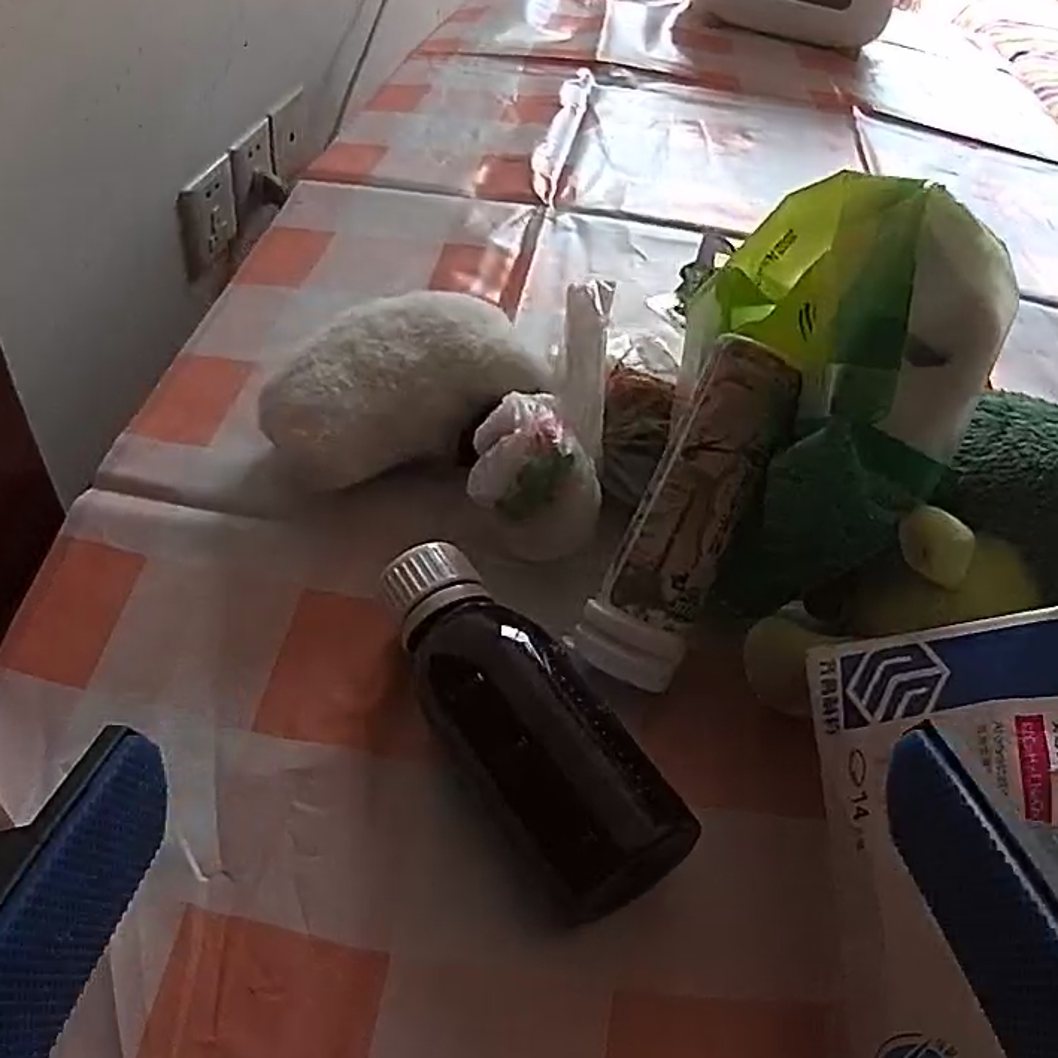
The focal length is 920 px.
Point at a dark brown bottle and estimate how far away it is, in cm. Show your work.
Position in the image: (542, 737)
Edge pixels: (458, 771), (586, 677)
Span in pixels = sqrt((586 - 458)^2 + (771 - 677)^2) = 159 px
True span ≈ 4.1 cm
Distance from the camera = focal length * true span / span in pixels = 920 * 4.1 / 159 = 23.7 cm
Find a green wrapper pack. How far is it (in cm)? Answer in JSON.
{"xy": [876, 297], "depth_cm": 20.2}
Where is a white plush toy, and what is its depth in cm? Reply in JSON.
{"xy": [376, 390], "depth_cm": 30.0}
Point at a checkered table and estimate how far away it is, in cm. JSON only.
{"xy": [457, 1016], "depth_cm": 20.1}
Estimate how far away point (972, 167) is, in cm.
59.6
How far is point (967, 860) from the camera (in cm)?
8.7
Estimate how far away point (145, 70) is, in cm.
60.3
